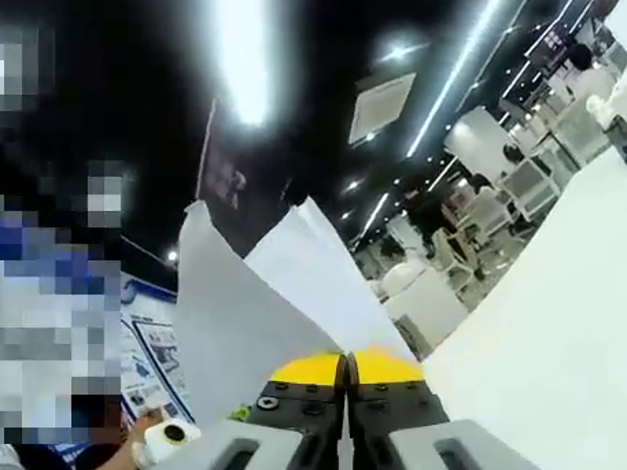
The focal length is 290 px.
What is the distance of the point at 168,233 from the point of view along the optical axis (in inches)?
129.04

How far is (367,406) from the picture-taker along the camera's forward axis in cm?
7.6

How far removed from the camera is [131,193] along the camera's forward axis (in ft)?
7.97

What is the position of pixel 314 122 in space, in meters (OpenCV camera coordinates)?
(-0.003, -1.325, 3.229)

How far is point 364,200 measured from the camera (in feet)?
17.34

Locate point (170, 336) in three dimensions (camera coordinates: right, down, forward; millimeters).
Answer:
(-1638, 1149, 2848)

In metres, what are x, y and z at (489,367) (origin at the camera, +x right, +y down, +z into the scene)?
(0.236, 0.189, 0.313)

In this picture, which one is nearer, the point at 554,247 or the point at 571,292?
the point at 571,292

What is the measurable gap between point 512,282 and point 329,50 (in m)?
2.65

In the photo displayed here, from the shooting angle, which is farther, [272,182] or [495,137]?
[495,137]

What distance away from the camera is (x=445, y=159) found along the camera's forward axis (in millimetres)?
5135

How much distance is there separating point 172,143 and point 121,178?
600mm

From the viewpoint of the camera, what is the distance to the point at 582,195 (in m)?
0.50

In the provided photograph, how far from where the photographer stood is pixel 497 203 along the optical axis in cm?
289.5

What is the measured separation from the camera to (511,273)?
0.56 m

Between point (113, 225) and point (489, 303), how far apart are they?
321.9 centimetres

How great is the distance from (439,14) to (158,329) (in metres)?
4.77

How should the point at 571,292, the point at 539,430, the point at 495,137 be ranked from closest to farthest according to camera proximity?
the point at 539,430 → the point at 571,292 → the point at 495,137

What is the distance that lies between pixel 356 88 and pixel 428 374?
115.29 inches

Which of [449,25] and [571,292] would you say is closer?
[571,292]

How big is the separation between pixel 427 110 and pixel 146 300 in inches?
195.16

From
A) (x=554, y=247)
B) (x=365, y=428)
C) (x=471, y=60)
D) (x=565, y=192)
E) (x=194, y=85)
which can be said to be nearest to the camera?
(x=365, y=428)

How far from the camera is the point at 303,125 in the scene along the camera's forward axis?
3172 mm
